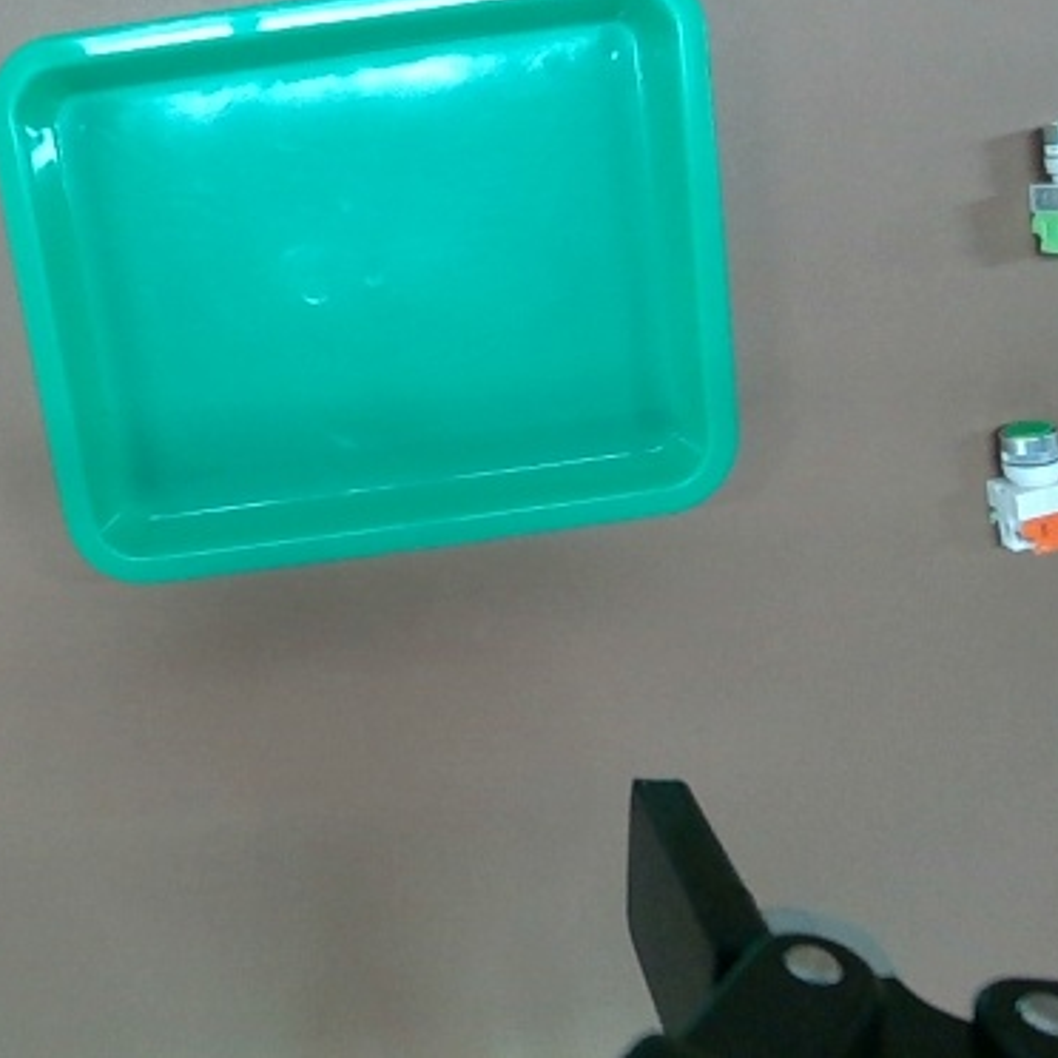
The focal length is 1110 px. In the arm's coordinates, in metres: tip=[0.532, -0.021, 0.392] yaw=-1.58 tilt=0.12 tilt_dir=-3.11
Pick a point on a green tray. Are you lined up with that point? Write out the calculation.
Green tray: pixel (373, 288)
Where the gripper would land: (354, 343)
Error right in the image: about 0.010 m
Error up in the image: about 0.027 m
Image right, in the arm's axes = (cos(yaw), sin(yaw)) = (cos(-1.58), sin(-1.58)) = (-0.009, -1.000)
Image up, in the arm's axes = (-sin(yaw), cos(yaw)) = (1.000, -0.009)
Move = error right * image right + error up * image up = 0.010 * (-0.009, -1.000) + 0.027 * (1.000, -0.009) = (0.027, -0.010) m
Goal = tip + move = (0.532, -0.021) + (0.027, -0.010) = (0.559, -0.031) m
Length of the move = sqrt(0.027^2 + (-0.010)^2) = 0.029 m
Lined up (within 0.02 m)? 0.029 >= 0.02, so no
